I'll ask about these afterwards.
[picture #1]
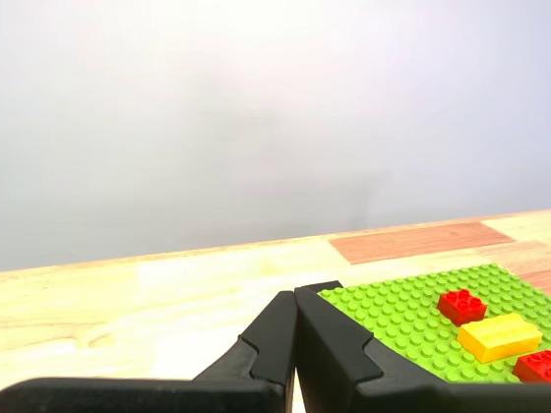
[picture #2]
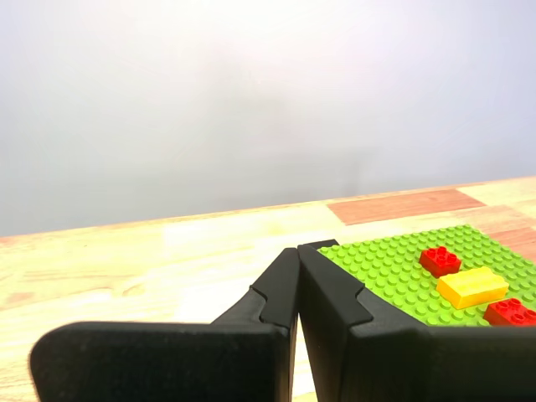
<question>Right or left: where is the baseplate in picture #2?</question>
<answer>right</answer>
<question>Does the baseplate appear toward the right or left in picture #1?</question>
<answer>right</answer>
